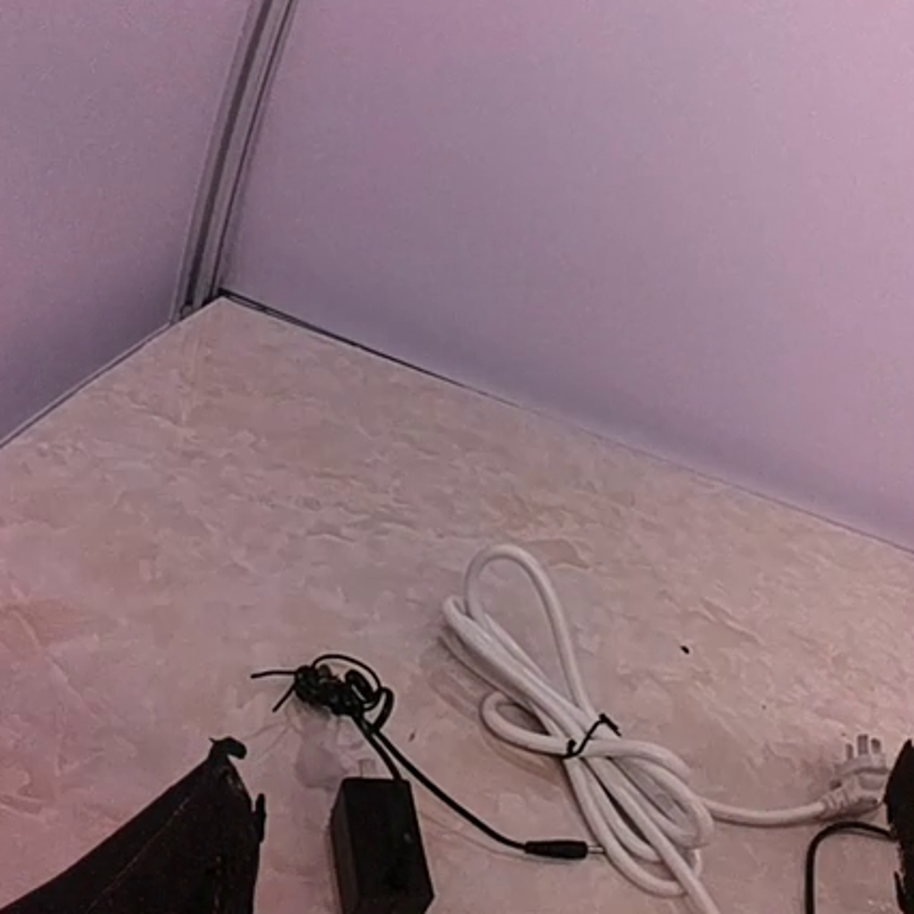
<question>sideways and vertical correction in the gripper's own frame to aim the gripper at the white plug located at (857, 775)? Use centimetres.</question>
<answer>right by 16cm / down by 24cm</answer>
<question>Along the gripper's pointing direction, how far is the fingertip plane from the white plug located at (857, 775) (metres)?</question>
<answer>approx. 0.18m</answer>
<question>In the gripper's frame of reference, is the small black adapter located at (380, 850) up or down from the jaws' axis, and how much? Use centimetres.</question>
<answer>down by 14cm</answer>
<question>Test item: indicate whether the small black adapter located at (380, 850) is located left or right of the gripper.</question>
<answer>left</answer>
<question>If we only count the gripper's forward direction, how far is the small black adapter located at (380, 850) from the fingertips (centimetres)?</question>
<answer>approx. 8cm</answer>
